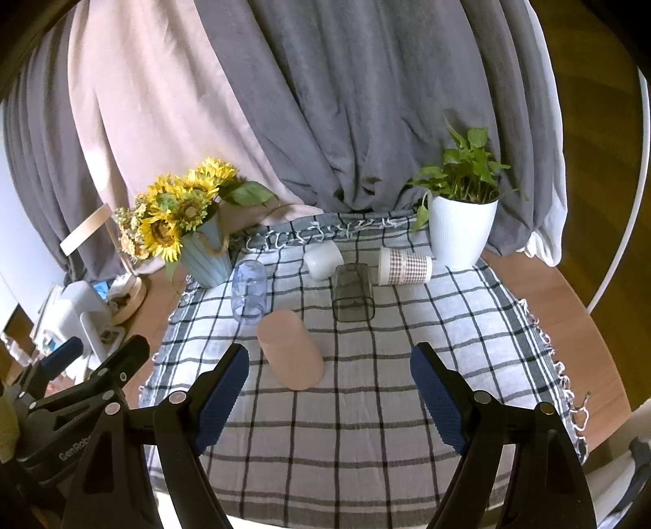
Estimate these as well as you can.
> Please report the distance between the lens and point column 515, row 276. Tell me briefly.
I'd say 421 millimeters.
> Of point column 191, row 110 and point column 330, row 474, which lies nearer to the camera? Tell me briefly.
Point column 330, row 474 is nearer.
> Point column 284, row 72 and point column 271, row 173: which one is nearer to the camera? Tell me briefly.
The nearer one is point column 284, row 72.
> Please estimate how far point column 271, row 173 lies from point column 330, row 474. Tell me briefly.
Looks like 641 millimeters.
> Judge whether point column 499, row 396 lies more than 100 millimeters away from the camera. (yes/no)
yes
